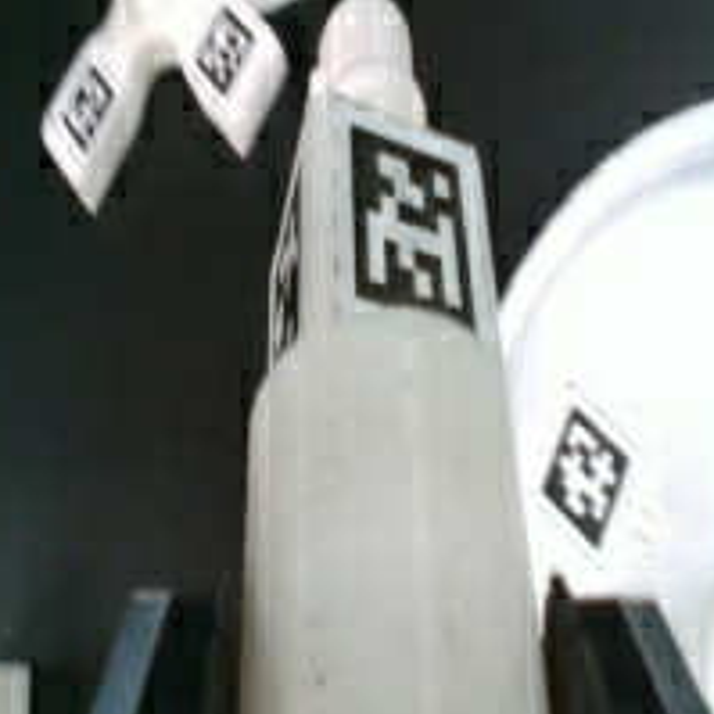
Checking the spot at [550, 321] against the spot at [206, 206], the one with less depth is the spot at [550, 321].
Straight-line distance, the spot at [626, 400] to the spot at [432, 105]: 9 cm.
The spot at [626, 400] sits 19 cm from the camera.
